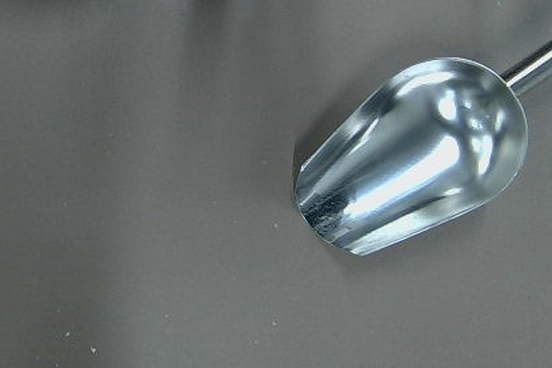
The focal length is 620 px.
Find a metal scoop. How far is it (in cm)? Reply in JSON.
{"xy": [434, 144], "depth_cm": 40.1}
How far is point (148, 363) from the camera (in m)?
0.397
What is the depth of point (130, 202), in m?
0.410
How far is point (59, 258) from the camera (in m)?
0.403
